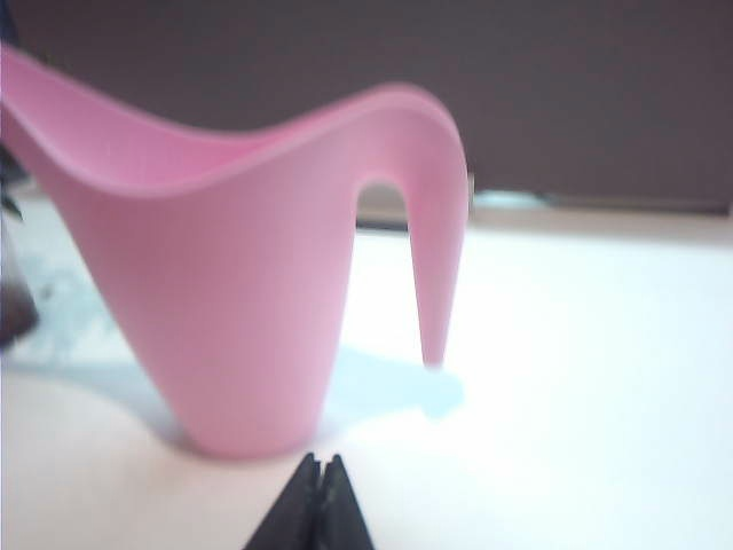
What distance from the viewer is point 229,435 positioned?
0.311m

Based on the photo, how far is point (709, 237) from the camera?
60.7 centimetres

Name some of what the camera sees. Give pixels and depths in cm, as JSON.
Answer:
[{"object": "can", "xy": [246, 311], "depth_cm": 25.3}]

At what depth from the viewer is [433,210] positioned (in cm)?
27.2

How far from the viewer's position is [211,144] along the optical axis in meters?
0.335

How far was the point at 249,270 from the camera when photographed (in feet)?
0.792

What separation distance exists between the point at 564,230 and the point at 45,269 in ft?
2.067

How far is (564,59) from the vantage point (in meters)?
0.632

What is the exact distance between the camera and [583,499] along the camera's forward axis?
286 mm

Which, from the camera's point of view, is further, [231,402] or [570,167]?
[570,167]

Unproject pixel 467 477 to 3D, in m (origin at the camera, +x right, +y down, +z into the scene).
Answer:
(0.055, 0.118, 0.303)

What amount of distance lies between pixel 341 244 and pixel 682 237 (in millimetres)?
510

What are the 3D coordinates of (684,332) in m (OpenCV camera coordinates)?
(0.256, 0.049, 0.431)

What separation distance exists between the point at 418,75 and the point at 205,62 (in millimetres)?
329

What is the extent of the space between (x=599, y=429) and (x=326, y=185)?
9.34 inches

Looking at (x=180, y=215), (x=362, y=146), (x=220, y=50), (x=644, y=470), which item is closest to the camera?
(x=180, y=215)

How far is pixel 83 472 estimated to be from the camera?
1.055 feet

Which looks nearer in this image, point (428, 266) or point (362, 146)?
point (362, 146)
